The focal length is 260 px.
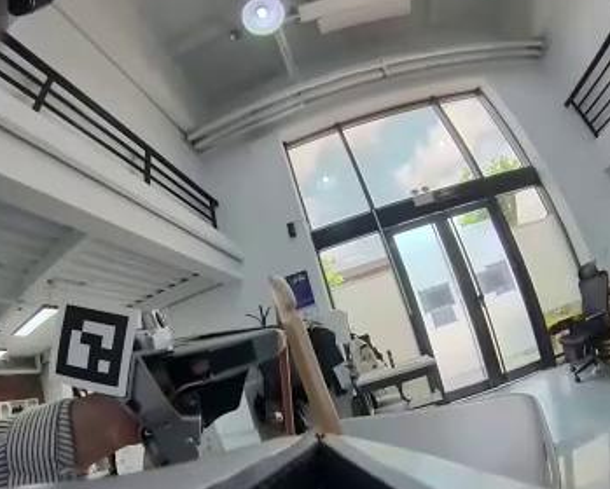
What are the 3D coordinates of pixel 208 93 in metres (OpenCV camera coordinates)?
(-1.752, -2.836, 4.642)

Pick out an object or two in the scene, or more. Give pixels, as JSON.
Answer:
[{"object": "hanger", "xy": [306, 358]}]

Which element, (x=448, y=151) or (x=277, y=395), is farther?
(x=448, y=151)

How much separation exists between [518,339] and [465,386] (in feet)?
3.21

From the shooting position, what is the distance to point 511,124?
142.53 inches

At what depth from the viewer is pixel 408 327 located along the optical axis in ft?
10.36

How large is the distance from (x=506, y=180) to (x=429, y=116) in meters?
1.71

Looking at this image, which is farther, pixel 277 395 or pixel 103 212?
pixel 277 395

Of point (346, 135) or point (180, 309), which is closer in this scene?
point (180, 309)

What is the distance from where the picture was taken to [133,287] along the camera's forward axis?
137.88 inches

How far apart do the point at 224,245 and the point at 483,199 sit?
3.67m

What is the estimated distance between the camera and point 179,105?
3.88m

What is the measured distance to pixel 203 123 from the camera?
4.58 metres

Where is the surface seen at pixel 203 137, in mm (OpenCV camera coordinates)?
(-1714, -1879, 4414)

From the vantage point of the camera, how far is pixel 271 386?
91.70 inches

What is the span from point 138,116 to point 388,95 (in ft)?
12.16

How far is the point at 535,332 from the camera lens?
2.66 m

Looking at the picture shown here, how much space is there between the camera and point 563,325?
7.649ft
